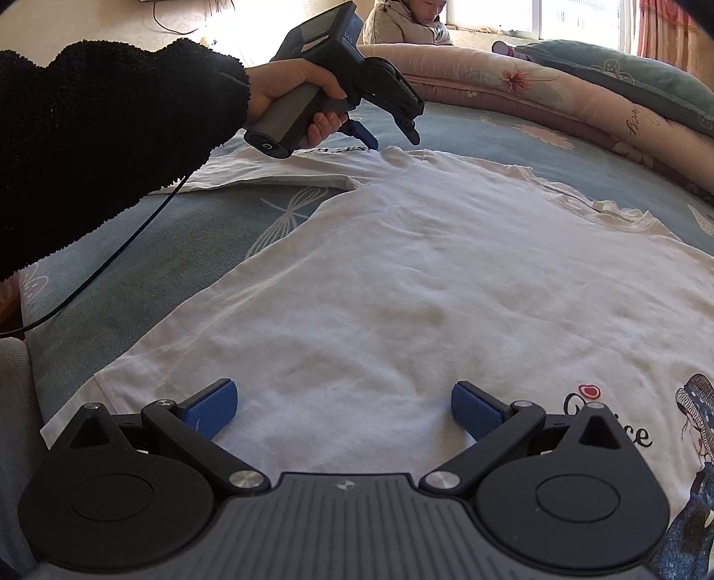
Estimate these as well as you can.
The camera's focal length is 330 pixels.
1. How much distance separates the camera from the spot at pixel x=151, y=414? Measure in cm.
7.7 centimetres.
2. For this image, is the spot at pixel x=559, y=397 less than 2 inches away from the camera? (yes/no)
No.
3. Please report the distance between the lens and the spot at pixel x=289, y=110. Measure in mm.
234 millimetres.
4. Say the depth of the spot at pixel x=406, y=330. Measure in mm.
181 millimetres.
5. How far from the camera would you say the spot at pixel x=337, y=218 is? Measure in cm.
26.3 centimetres.
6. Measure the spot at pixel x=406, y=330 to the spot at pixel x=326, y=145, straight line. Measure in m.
0.372 metres.
